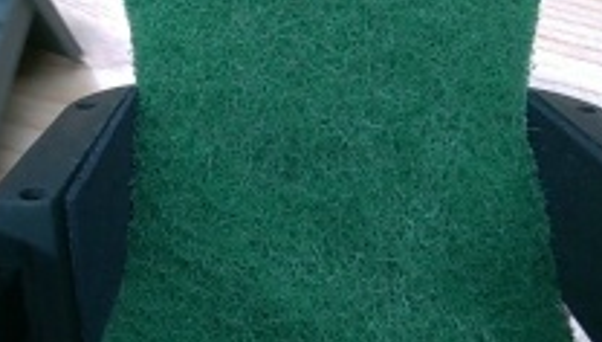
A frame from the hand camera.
Find a green sponge and give the pixel. If it isn't there, say "absent".
(331, 184)
How much distance separates the camera from the spot at pixel (548, 160)?
0.09 meters
Please report the distance between the lens and the spot at pixel (363, 299).
0.08 meters
